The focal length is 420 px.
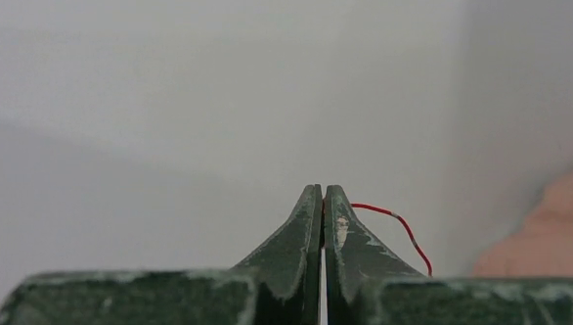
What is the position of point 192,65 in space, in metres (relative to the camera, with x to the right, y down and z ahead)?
(-0.133, -0.140, 0.616)

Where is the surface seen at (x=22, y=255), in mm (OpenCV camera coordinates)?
(-357, 124, 619)

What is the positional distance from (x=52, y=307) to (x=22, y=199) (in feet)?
2.162

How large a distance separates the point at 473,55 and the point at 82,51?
2.045ft

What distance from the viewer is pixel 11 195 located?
1.963 feet

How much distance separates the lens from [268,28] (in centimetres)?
62.9

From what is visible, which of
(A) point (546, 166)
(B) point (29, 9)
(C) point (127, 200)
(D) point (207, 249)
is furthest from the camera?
(A) point (546, 166)

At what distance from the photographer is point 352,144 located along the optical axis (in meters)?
0.704

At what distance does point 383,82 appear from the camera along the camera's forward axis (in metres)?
0.694

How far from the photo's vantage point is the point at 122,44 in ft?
1.930

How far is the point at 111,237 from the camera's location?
644 mm

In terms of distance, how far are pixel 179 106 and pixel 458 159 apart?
1.638 feet

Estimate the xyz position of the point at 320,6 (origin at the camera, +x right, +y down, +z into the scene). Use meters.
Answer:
(0.053, -0.241, 0.639)

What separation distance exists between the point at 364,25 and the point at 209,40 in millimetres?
244

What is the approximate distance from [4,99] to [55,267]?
0.782ft

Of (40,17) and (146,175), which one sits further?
(146,175)

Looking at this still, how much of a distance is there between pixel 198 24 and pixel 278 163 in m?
0.238

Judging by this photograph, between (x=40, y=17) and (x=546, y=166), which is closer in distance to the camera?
(x=40, y=17)

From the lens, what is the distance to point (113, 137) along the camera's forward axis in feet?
2.012

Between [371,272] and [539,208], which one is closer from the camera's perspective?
[371,272]

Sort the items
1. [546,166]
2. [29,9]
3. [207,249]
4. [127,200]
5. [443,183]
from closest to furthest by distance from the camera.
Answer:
[29,9]
[127,200]
[207,249]
[443,183]
[546,166]

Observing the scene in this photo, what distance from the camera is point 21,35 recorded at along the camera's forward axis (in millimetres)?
558

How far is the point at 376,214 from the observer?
2.446ft
